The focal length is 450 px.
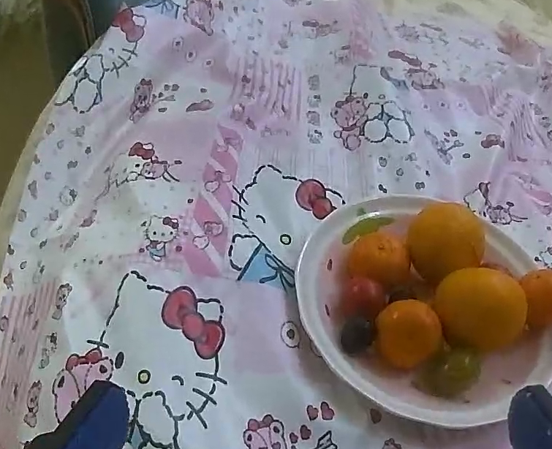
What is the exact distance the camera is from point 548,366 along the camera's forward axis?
0.250m

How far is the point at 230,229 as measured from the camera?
1.020 feet

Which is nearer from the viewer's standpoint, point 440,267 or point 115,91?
point 440,267

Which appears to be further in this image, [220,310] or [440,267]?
[440,267]

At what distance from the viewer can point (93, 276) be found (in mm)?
280

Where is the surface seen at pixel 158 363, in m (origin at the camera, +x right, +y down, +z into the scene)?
(-0.066, 0.075, 0.233)

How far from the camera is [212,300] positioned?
27.4cm

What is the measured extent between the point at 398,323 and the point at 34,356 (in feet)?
0.763

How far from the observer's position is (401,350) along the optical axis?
25.8cm

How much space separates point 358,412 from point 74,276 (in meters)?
0.203

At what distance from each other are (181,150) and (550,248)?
1.090 feet

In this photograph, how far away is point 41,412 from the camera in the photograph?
0.214m

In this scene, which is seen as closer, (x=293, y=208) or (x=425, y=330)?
(x=425, y=330)

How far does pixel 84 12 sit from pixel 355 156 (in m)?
0.314

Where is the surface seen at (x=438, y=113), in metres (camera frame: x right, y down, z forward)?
(0.190, -0.134, 0.500)

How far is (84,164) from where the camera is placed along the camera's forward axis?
1.256 ft

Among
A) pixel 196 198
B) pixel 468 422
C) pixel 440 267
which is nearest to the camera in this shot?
pixel 468 422

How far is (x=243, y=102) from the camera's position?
442 mm

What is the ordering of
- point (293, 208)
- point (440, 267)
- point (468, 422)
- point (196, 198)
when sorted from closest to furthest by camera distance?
point (468, 422) → point (440, 267) → point (196, 198) → point (293, 208)

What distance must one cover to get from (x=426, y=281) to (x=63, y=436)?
0.282m

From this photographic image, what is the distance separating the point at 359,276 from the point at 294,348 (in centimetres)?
7.5

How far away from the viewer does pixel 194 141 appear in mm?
385

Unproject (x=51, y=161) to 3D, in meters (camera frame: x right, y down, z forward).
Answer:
(-0.203, -0.059, 0.368)
